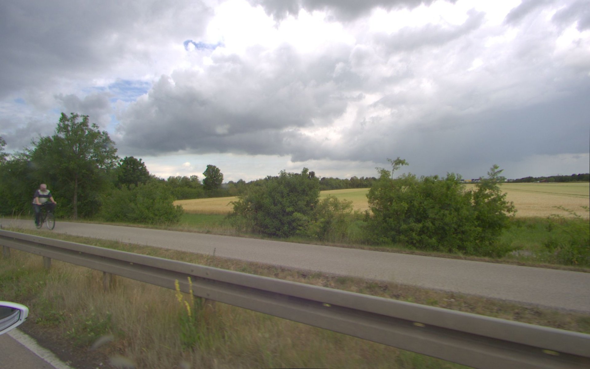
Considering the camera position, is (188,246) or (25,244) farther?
(188,246)

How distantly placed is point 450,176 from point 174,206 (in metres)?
12.3

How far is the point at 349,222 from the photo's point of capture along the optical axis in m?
10.1

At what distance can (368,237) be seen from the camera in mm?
8859

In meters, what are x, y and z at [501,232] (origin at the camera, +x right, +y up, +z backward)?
(5.35, -1.06, -7.84)

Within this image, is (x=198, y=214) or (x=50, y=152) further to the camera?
(x=198, y=214)

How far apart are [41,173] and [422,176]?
2073 cm

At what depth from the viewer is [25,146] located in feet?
62.9

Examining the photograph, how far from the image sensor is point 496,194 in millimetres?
8041

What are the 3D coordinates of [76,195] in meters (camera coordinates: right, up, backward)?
(-12.98, -0.30, -17.90)

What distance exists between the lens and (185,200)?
206 feet

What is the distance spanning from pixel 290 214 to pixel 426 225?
4476 millimetres

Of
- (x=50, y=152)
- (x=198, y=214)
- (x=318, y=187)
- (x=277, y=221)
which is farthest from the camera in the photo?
(x=198, y=214)

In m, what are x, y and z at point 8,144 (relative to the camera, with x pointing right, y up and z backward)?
(-24.51, 3.69, -25.75)

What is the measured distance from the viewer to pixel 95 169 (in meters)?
17.3

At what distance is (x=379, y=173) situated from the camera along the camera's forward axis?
336 inches

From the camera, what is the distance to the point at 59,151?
16996 millimetres

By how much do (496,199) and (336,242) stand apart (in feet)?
14.9

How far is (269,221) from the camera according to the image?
10.5 metres

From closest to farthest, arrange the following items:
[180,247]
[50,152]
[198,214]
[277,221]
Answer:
1. [180,247]
2. [277,221]
3. [50,152]
4. [198,214]

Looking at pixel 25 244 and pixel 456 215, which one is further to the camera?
pixel 456 215

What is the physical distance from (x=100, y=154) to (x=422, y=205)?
17223 millimetres

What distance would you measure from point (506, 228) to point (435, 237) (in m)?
1.75
